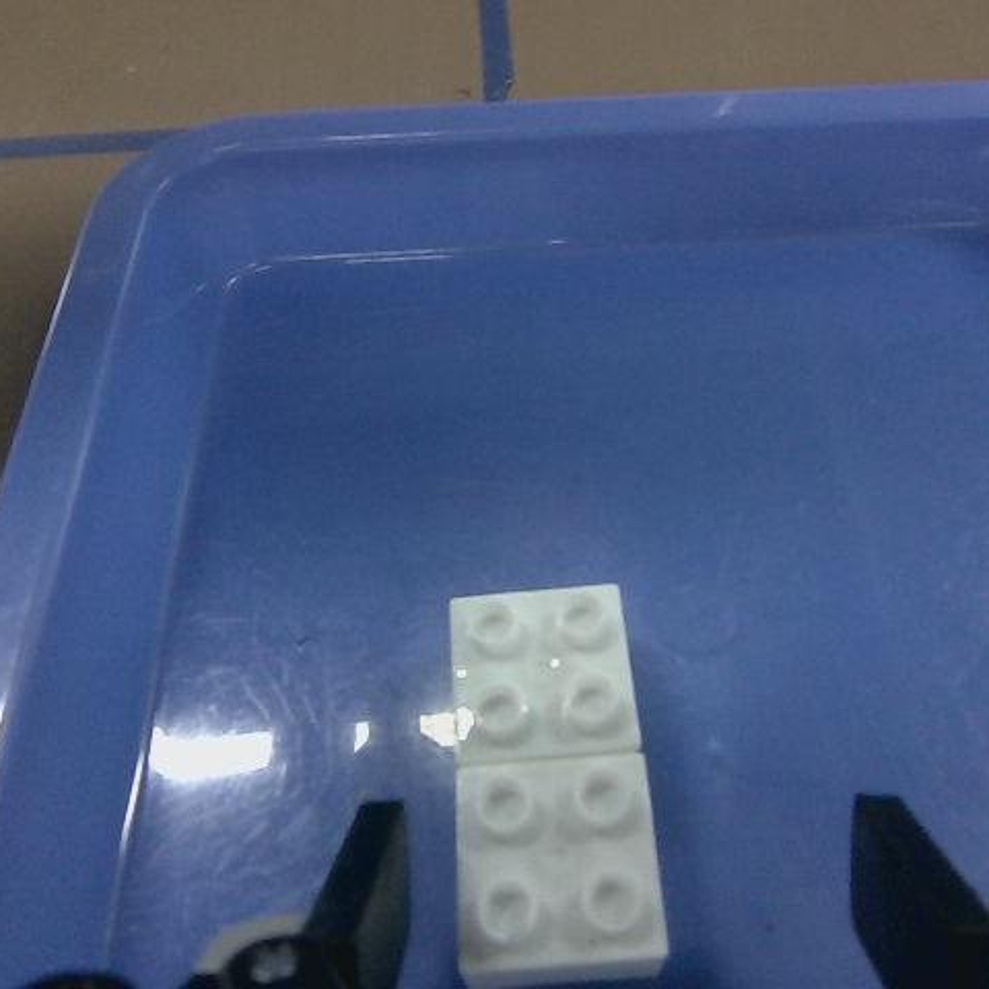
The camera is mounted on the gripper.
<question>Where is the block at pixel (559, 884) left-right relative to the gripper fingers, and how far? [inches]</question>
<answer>0.4 inches to the left.</answer>
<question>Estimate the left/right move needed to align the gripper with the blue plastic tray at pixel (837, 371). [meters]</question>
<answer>0.057 meters to the right.</answer>
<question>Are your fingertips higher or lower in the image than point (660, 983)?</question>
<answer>Higher.</answer>
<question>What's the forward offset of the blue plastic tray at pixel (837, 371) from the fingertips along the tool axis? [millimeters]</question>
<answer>86 millimeters.</answer>
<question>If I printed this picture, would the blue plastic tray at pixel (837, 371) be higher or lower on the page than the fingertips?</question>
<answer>Higher.</answer>
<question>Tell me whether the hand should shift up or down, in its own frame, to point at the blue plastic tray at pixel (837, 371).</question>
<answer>Up.</answer>
